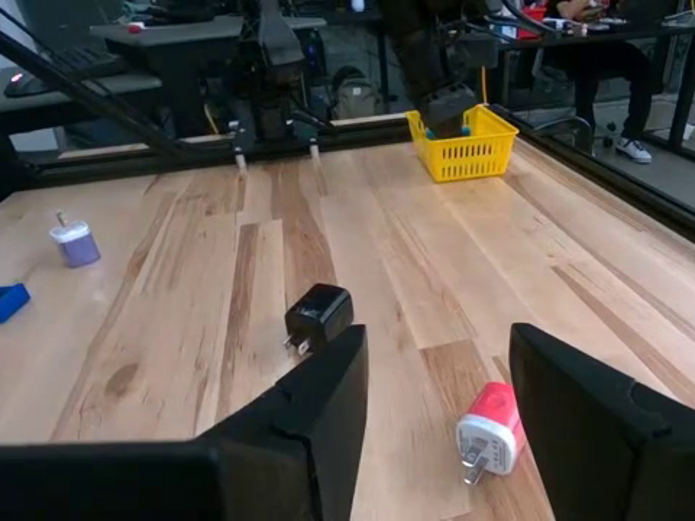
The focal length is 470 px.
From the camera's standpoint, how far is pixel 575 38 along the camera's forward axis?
2.643 meters

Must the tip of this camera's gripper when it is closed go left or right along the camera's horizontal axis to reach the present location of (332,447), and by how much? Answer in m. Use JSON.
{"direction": "left", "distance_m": 0.025}

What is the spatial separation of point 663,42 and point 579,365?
409.2 cm

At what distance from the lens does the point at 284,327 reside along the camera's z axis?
0.364m

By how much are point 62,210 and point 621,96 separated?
4.052 metres

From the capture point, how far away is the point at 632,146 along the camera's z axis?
314.7 centimetres

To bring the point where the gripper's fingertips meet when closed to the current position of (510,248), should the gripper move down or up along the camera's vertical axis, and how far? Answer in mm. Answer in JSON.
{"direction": "up", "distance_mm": 30}

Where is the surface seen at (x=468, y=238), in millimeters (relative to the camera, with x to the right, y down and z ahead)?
(120, -22, 455)

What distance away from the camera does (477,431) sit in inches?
8.56

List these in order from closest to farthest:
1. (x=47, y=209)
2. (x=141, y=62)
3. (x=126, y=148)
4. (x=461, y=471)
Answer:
(x=461, y=471) < (x=47, y=209) < (x=126, y=148) < (x=141, y=62)

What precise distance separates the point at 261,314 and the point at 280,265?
0.254 feet

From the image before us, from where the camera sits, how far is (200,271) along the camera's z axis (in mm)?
461

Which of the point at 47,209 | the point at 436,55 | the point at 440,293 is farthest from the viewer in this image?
the point at 47,209

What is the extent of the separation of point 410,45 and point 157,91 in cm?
87.4

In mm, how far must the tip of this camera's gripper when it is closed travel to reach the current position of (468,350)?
218

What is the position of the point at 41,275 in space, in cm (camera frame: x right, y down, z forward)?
(-29.7, 1.5, 48.9)

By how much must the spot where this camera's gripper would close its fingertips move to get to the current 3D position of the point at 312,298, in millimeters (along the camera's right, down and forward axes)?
(-47, 8, 225)

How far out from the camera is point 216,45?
3.862 feet

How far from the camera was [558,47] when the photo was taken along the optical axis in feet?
9.752

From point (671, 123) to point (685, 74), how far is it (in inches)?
15.54

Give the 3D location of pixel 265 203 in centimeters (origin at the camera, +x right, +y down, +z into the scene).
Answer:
(-10.0, -7.1, 59.9)

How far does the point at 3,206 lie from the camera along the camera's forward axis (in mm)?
694

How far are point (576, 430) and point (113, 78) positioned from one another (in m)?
1.414

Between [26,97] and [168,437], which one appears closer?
[168,437]

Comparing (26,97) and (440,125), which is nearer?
(440,125)

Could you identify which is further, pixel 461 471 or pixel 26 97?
pixel 26 97

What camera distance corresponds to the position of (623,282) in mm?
355
